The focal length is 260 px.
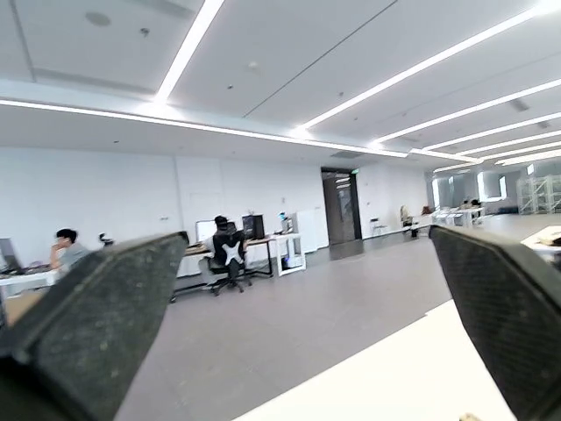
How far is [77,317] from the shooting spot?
4.7 centimetres

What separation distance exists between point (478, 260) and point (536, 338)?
0.022 m

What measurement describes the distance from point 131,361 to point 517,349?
0.082m

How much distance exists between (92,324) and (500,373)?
0.088 m

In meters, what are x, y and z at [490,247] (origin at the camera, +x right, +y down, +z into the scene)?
(0.048, 0.006, 0.064)

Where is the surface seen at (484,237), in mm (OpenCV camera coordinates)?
(50, 3, 70)

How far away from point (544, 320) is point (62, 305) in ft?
0.289

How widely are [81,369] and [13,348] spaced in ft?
0.036

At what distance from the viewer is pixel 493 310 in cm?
6.3

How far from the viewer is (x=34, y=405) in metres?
0.039

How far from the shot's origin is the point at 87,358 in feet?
0.153

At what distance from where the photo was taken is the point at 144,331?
61mm

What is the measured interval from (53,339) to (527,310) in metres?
0.087

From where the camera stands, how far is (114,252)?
5.8cm

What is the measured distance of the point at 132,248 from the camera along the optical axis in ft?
0.206

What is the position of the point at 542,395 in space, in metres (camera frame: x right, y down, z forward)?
(0.048, 0.033, 0.049)

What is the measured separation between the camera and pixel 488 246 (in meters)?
0.065

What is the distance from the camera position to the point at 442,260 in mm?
88
